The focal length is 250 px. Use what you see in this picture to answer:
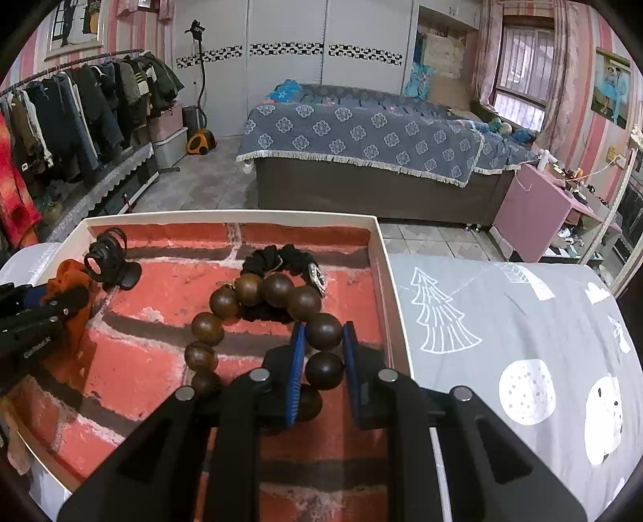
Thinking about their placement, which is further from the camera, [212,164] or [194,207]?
[212,164]

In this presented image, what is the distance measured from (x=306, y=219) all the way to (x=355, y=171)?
1164 millimetres

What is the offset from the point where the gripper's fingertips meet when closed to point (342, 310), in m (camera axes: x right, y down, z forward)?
(0.013, -0.004, 0.041)

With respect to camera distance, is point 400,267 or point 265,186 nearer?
point 400,267

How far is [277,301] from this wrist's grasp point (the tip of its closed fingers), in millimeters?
35

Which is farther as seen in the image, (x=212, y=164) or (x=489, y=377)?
(x=212, y=164)

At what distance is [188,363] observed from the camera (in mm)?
121

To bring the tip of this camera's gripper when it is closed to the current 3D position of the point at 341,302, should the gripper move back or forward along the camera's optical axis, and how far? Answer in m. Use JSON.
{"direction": "forward", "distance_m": 0.046}

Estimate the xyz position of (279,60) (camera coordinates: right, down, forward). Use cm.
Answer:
(-51.3, -243.2, 219.7)

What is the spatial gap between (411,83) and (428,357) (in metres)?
3.410

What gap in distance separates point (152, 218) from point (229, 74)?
10.565 ft

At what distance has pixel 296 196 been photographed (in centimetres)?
137.1

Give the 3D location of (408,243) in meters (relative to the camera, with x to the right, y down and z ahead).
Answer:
(0.527, -0.122, 1.443)

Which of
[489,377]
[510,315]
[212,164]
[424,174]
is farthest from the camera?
[212,164]

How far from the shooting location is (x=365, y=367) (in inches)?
3.20

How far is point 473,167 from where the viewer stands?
1206mm

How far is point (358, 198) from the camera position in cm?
139.4

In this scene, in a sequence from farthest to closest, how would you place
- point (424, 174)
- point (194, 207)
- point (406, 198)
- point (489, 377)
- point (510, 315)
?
point (194, 207)
point (406, 198)
point (424, 174)
point (510, 315)
point (489, 377)

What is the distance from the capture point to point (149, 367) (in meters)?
0.125

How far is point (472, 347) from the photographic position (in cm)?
14.9

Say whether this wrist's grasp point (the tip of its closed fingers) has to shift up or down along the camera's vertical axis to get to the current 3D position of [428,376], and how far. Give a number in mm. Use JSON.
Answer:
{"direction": "down", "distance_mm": 35}

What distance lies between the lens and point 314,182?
130.4 centimetres

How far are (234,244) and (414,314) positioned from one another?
162mm

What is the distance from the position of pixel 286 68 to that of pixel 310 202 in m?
2.213

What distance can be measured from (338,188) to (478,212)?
1.027 meters

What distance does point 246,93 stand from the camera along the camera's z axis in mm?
2460

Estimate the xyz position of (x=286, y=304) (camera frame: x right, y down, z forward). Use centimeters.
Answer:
(-2.1, 2.4, 14.2)
